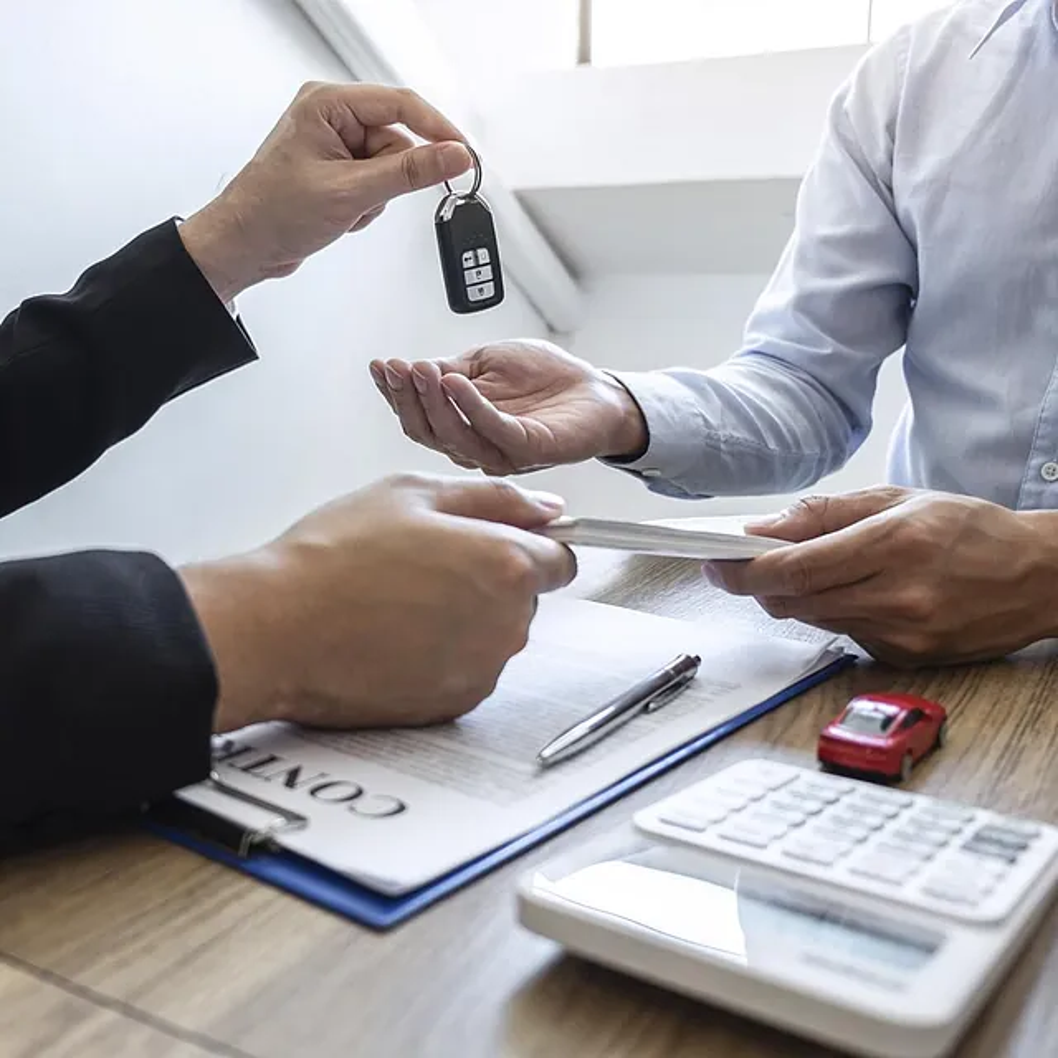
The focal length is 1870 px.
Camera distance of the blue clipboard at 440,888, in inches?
~24.9 inches.

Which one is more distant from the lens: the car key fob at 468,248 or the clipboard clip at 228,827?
The car key fob.

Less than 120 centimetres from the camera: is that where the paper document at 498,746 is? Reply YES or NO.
YES.

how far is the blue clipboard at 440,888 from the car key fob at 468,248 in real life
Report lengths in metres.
~0.546 metres.

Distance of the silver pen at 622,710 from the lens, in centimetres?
~77.8 centimetres.

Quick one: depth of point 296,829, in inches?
~26.1 inches.

